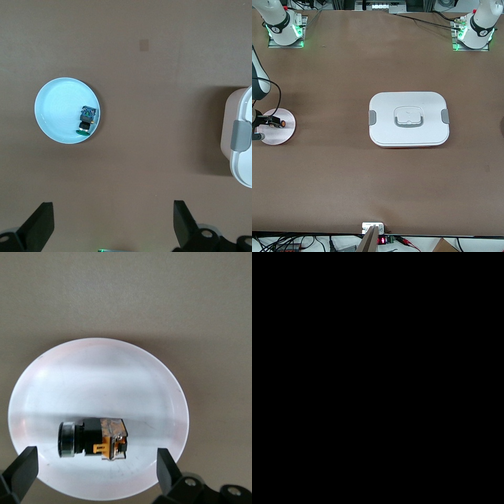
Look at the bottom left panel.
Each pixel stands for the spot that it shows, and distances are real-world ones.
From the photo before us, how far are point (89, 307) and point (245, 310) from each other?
5.85 inches

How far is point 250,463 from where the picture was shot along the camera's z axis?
0.25 m

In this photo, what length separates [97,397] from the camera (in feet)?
0.71

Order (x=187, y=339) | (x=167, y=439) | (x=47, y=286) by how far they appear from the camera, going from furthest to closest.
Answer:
(x=167, y=439) → (x=187, y=339) → (x=47, y=286)

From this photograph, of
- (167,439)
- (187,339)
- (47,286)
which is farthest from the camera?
(167,439)

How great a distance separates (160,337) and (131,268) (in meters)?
0.07

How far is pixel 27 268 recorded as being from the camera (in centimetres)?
18.0

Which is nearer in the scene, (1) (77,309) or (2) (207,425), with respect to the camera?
(1) (77,309)

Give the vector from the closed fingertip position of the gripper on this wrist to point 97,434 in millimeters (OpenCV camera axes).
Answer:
(-6, -6, 30)

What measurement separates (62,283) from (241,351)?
0.19 metres

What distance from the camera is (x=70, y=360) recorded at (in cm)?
20.2

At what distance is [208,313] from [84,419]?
6.46 inches

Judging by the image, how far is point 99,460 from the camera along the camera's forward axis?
23.5cm

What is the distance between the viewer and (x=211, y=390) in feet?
0.72

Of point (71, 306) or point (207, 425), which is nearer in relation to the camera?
point (71, 306)

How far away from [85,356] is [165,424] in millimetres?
112

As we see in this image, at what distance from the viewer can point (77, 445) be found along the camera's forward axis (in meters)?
0.19

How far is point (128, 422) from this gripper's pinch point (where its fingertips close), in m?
0.07

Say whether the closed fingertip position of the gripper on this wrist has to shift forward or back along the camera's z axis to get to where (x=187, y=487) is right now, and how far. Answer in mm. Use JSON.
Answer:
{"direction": "back", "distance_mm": 60}

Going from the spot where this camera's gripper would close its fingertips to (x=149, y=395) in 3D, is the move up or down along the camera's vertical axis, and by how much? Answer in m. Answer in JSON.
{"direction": "up", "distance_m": 0.042}

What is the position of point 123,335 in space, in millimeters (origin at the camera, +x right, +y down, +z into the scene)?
(-3, -42, 201)

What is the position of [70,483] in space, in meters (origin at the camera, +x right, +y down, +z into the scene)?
(-0.065, 0.124, 0.233)

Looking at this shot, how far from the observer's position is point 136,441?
0.761 ft

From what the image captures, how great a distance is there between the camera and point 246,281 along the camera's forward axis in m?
0.19

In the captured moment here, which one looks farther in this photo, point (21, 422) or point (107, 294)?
point (21, 422)

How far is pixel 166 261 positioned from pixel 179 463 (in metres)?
0.22

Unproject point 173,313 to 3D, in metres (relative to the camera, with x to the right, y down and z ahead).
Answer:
(0.045, -0.062, 0.197)
